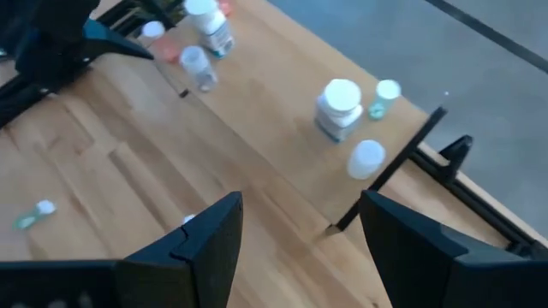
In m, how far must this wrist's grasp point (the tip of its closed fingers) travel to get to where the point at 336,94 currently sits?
0.214

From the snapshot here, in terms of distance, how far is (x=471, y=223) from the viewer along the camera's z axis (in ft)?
1.525

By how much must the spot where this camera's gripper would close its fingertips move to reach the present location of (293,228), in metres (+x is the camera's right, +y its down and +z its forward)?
(0.014, 0.110, 0.376)

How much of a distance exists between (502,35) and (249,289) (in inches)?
76.52

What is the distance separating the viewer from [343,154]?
1.201 ft

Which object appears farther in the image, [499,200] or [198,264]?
[499,200]

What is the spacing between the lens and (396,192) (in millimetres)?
492

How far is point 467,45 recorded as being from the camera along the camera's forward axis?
155.7cm

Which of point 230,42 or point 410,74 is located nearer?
point 230,42

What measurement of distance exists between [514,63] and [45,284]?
6.665 feet

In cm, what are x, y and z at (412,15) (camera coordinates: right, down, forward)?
(79.9, -83.5, 165.3)

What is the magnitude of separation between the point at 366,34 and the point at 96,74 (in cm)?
147.9

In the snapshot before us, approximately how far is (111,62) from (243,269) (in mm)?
543

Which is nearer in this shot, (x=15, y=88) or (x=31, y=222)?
(x=31, y=222)

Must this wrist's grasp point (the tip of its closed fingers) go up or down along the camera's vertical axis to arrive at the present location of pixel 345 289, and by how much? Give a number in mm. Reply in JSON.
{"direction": "down", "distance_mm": 202}

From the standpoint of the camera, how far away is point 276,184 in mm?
512

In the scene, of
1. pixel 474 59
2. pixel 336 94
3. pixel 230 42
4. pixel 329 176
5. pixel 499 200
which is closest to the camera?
pixel 336 94

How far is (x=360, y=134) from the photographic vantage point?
37.3 centimetres

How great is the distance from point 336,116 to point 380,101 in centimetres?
7.0

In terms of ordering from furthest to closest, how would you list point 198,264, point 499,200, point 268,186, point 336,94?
point 499,200 → point 268,186 → point 336,94 → point 198,264

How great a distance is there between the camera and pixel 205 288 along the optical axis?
0.216ft

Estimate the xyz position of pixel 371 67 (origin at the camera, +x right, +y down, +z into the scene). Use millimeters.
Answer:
(518, -493, 1561)

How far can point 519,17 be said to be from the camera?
158.7 cm

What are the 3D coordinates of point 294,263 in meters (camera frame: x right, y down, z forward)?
(0.026, 0.185, 0.466)

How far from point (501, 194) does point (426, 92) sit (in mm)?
611

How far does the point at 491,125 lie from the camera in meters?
1.399

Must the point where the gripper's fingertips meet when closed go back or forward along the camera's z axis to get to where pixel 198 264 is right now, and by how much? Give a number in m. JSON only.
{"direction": "back", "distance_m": 0.048}
